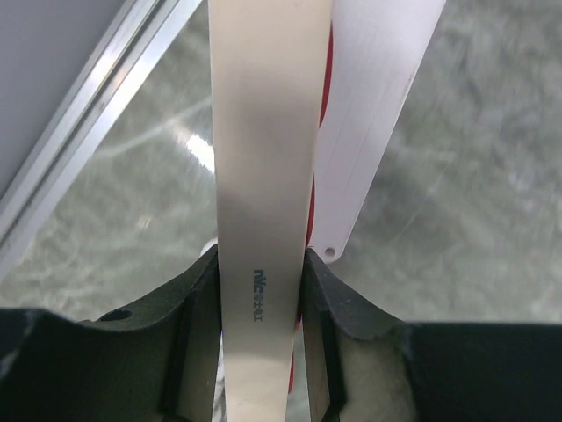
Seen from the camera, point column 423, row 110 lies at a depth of 18.6 cm.
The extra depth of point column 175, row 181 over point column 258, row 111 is 12.2 cm.
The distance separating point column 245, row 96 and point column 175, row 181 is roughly 13.7 cm.
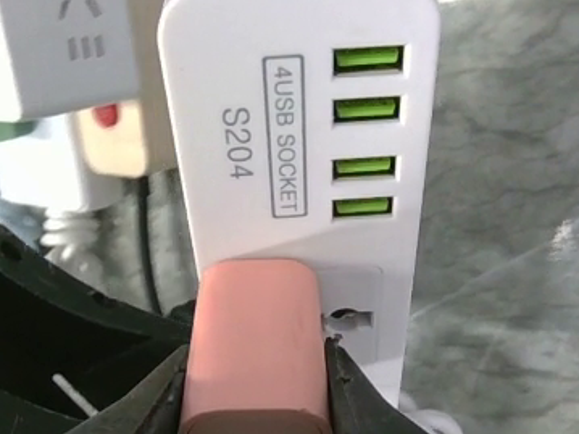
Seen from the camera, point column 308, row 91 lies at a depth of 12.1 cm.
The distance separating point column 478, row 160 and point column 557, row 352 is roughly 7.8 cm.
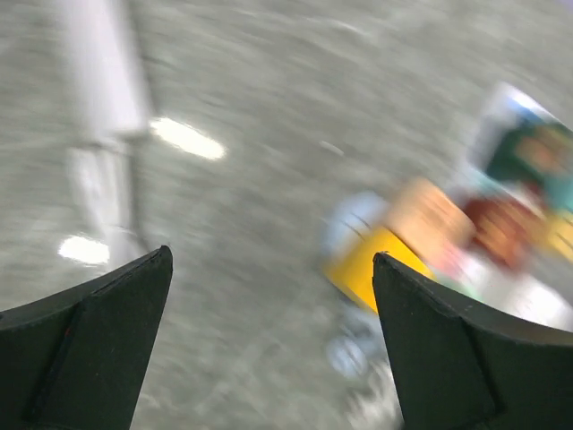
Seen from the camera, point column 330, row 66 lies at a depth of 35.6 cm.
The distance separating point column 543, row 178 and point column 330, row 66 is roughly 23.3 cm.
